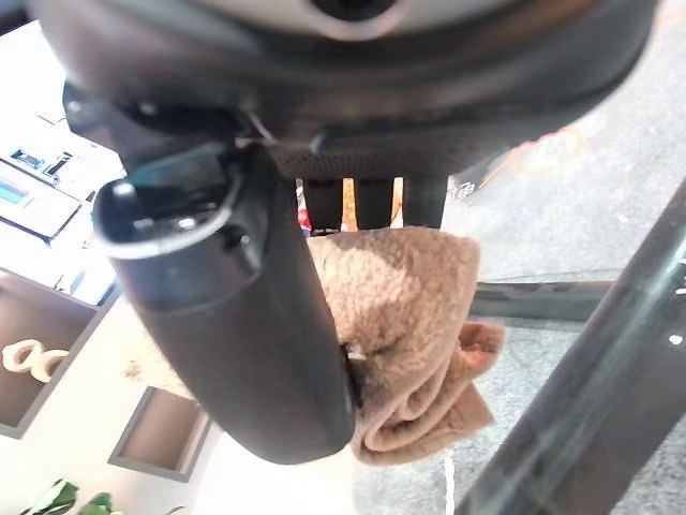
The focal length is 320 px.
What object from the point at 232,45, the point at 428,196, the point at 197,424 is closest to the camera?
the point at 232,45

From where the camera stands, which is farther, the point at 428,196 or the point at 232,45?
the point at 428,196

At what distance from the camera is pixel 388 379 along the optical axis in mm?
76

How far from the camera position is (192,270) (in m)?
0.05

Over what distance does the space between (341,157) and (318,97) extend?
1.7 centimetres

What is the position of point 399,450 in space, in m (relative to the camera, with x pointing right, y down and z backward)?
(0.018, 0.058, -0.103)

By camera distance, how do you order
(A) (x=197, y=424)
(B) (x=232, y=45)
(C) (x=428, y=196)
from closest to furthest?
(B) (x=232, y=45) < (C) (x=428, y=196) < (A) (x=197, y=424)

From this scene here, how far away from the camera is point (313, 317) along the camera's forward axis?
0.211 feet

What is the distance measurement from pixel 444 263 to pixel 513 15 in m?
0.05

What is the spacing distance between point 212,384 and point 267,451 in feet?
0.08

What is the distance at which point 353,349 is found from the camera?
77 millimetres

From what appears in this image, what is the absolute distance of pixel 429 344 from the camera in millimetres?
75

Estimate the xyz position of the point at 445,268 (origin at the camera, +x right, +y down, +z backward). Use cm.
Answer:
(2.4, 0.0, -7.7)

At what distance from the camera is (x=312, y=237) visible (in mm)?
99

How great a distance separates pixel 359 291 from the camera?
0.08 metres

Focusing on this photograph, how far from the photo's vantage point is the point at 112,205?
5.1 cm

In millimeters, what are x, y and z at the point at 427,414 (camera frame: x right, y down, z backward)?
(25, 43, -95)

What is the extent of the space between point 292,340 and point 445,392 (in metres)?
0.06

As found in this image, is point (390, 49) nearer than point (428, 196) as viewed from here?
Yes

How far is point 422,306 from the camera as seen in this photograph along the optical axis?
0.08 metres

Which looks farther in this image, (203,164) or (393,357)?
(393,357)

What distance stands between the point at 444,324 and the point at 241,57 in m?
0.06
